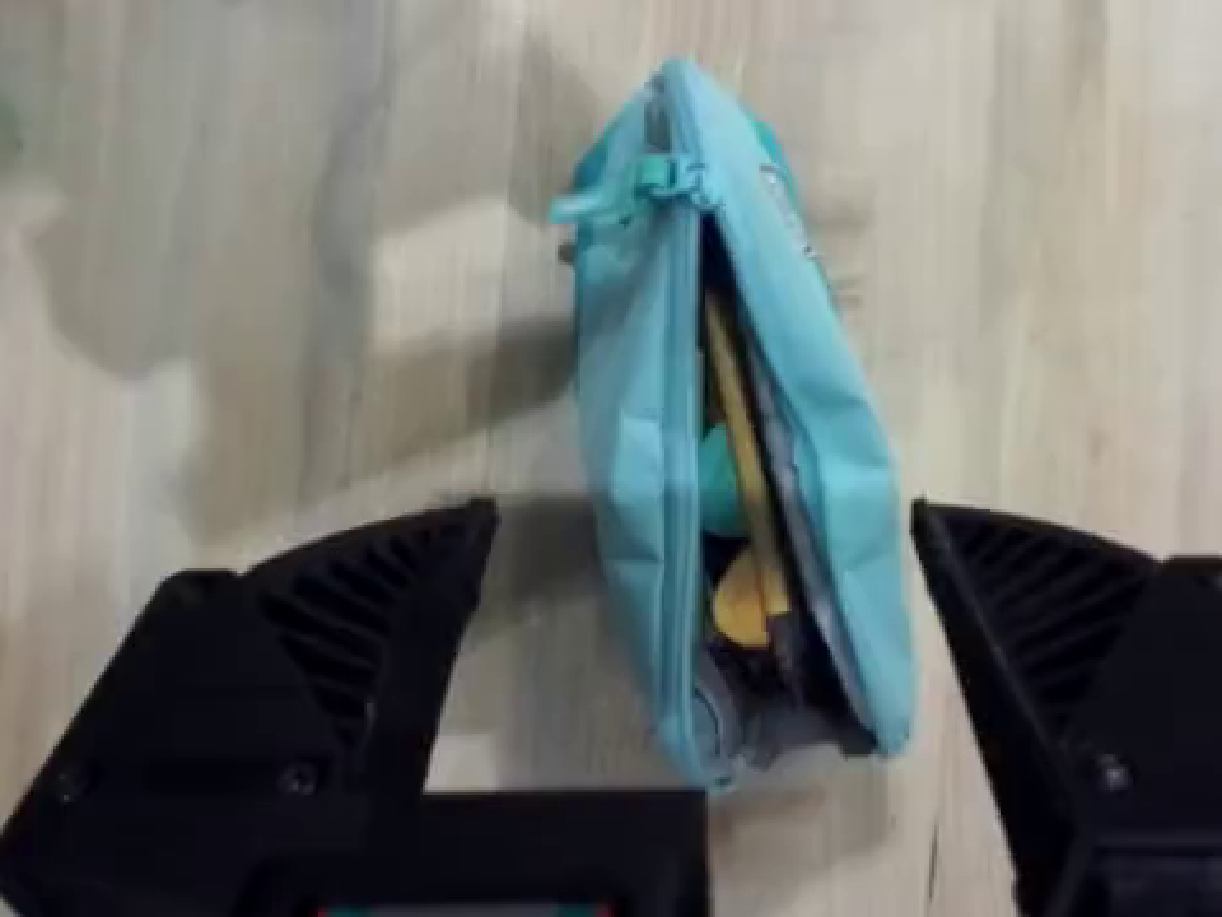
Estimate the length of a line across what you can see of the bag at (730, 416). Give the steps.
Real size ≈ 22.5 cm
Endpoints: (670, 62), (787, 747)
Apparent size = sqrt((787 - 670)^2 + (747 - 62)^2) = 695 px
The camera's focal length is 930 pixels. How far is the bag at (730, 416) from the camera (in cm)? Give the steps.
Depth = focal length * real size / apparent size = 930 * 22.5 / 695 = 30.1 cm
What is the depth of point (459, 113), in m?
0.343
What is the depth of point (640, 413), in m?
0.267
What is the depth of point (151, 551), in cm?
32.7
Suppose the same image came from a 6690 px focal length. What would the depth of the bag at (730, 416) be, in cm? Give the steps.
Depth = focal length * real size / apparent size = 6690 * 22.5 / 695 = 216.6 cm
